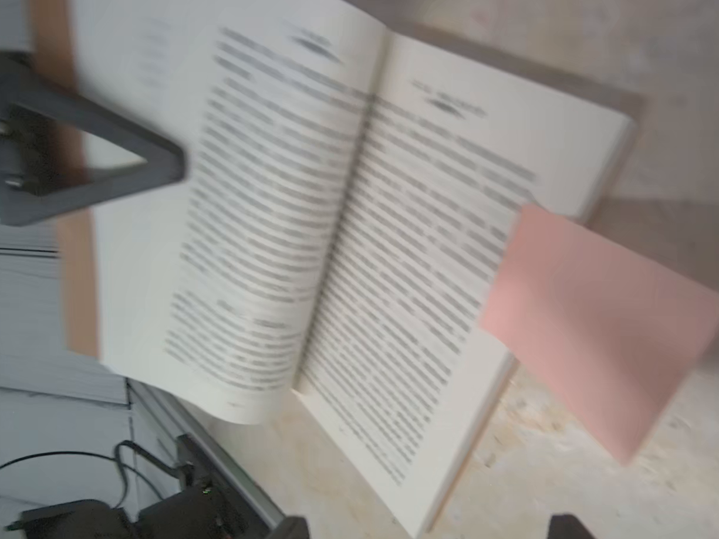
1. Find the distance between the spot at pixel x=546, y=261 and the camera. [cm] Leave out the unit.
13.3
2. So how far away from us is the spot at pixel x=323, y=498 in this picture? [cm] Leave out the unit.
29.2
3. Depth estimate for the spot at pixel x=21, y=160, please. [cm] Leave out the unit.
19.6
